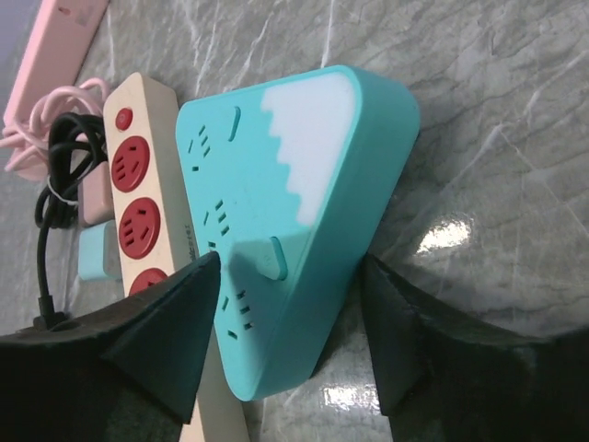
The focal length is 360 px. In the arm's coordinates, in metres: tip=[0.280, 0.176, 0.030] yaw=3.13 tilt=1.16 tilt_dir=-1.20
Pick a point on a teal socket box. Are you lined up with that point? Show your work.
Teal socket box: pixel (304, 157)
Going straight down, the gripper lands at: (288, 264)
Error right in the picture ≈ 0.028 m
Error up in the picture ≈ 0.034 m
Picture right, in the arm's axes = (cos(yaw), sin(yaw)) = (cos(3.13), sin(3.13)) = (-1.000, 0.012)
Picture up, in the arm's axes = (-sin(yaw), cos(yaw)) = (-0.012, -1.000)
Move = error right × picture right + error up × picture up = 0.028 × (-1.000, 0.012) + 0.034 × (-0.012, -1.000) = (-0.028, -0.034) m
New position = tip + move = (0.280, 0.176) + (-0.028, -0.034) = (0.252, 0.142) m
Distance to move = √((-0.028)² + (-0.034)²) = 0.044 m
Lined up (within 0.02 m)? 0.044 ≥ 0.02, so no
